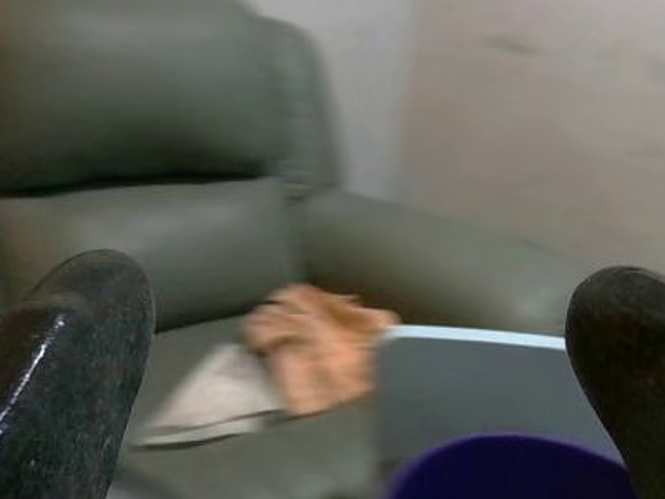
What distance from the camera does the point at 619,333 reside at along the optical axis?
88 millimetres

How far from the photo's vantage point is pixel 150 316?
10.3 centimetres

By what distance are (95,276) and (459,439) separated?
0.557 metres

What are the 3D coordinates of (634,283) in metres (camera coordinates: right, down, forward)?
(0.040, 0.005, 0.090)

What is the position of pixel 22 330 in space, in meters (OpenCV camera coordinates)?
(-0.033, 0.008, 0.070)

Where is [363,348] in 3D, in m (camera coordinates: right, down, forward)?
(0.046, 0.146, 0.999)

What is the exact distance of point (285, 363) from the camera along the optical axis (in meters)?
0.965

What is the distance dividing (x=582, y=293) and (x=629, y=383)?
0.057 ft

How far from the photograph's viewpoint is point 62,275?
0.088 metres

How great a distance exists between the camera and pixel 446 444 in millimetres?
593

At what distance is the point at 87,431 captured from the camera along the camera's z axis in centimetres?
7.7

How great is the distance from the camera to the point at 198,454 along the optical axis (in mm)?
826

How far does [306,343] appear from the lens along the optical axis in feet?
3.261

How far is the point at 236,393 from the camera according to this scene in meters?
0.924
